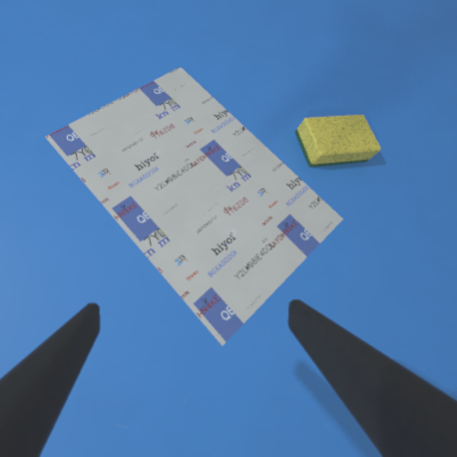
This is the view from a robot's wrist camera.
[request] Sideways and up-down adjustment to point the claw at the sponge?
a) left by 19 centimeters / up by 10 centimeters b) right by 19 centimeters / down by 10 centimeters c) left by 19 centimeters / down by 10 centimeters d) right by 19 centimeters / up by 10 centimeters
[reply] d)
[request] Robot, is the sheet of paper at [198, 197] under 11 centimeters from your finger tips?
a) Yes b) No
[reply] b)
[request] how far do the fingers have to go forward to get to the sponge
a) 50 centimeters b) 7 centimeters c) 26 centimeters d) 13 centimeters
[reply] c)
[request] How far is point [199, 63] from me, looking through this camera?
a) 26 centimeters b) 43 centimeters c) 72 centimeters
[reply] b)
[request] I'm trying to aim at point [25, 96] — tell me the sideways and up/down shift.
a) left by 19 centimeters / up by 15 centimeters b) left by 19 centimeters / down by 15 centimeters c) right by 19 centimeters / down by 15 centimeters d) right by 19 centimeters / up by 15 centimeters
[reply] a)
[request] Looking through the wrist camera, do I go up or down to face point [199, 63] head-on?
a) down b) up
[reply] b)
